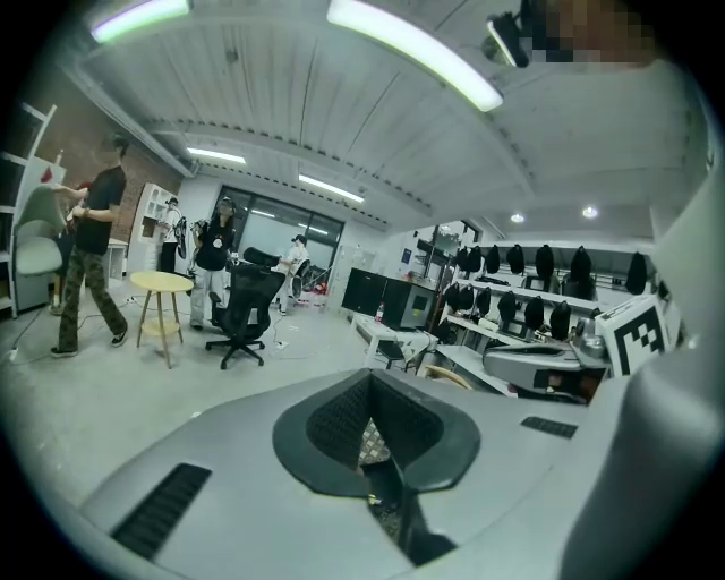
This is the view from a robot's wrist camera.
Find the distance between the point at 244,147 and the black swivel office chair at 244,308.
Around 3.09 m.

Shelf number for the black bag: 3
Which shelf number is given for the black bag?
The black bag goes on shelf number 3.

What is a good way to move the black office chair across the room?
Hold it by the backrest and roll it slowly on its wheels, steering around the cables on the floor.

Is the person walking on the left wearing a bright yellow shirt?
No, the shirt is black.

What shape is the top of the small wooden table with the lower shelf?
The tabletop is round.

